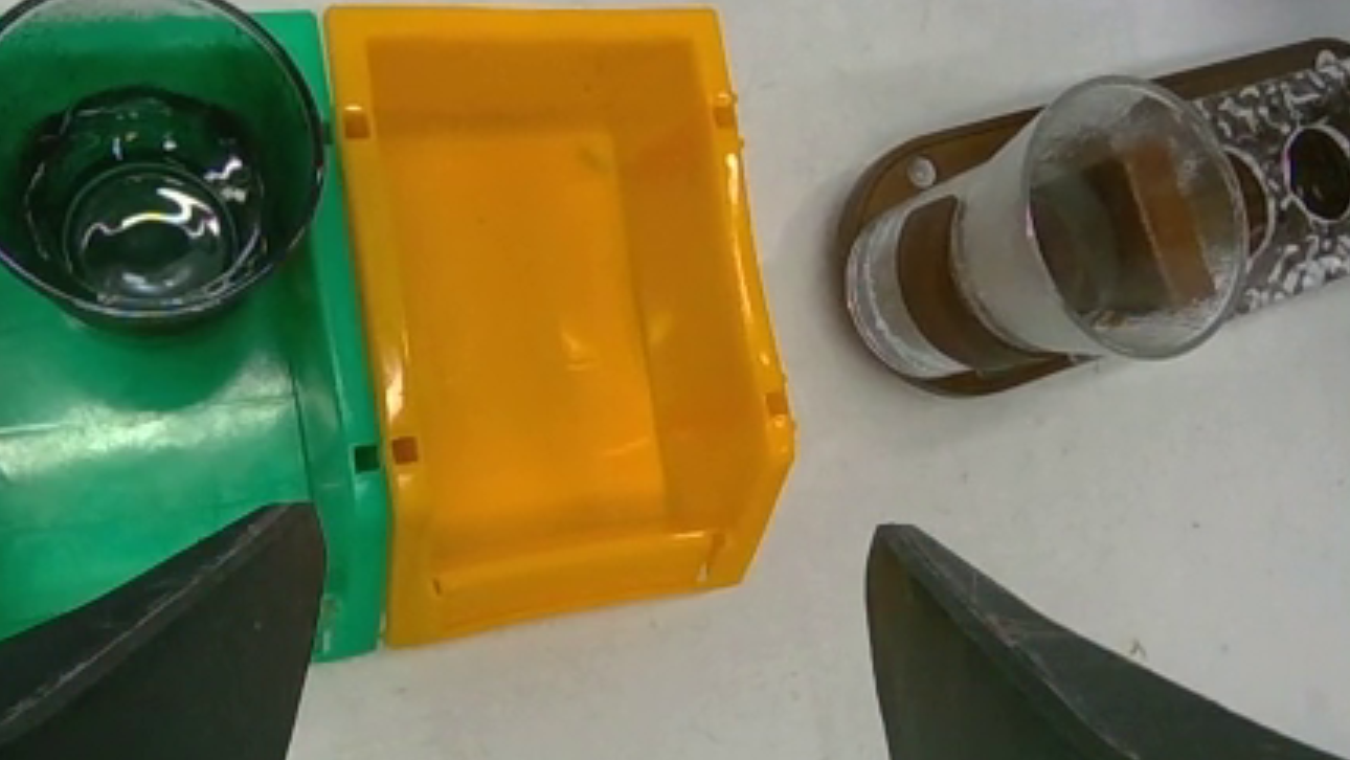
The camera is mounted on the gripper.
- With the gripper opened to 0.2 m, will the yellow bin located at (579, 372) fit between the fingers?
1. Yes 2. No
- 1
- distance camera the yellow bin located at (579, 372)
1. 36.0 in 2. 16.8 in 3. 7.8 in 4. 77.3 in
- 2
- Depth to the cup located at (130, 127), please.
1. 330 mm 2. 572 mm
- 1
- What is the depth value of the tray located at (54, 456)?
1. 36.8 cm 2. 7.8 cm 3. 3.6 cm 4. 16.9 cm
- 1
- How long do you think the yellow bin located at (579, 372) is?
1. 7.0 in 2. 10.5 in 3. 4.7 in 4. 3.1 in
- 1
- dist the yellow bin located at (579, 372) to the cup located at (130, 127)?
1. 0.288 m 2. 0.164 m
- 2
